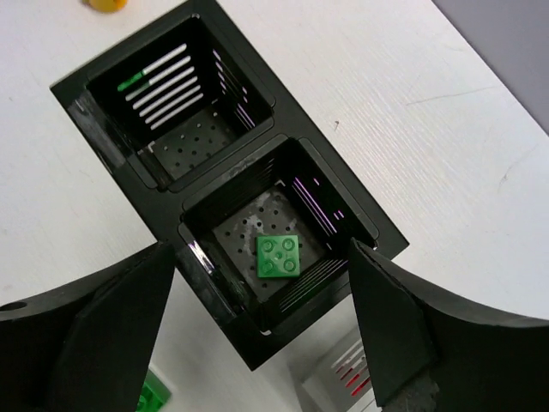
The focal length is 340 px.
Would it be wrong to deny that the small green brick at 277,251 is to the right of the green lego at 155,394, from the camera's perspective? yes
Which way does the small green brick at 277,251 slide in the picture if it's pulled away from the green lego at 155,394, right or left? right
